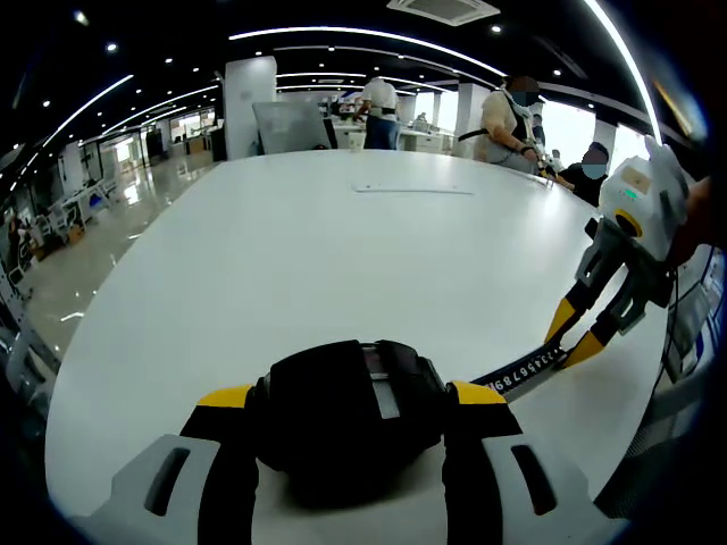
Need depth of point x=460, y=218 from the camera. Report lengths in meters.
0.410
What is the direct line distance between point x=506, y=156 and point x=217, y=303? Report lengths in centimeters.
161.8
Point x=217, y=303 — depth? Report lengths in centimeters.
21.2
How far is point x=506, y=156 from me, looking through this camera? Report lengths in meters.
1.157
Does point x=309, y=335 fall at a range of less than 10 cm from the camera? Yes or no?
no
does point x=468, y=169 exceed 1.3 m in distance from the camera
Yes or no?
no
